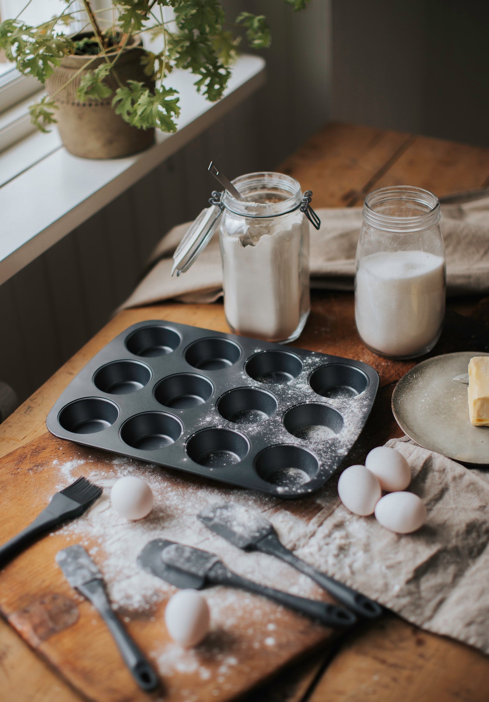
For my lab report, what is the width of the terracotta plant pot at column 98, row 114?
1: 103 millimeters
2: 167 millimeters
2
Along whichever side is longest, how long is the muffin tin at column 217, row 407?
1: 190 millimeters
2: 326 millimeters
2
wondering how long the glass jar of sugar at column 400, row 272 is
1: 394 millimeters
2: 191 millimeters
2
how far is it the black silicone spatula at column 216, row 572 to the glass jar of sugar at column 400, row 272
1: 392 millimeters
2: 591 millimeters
1
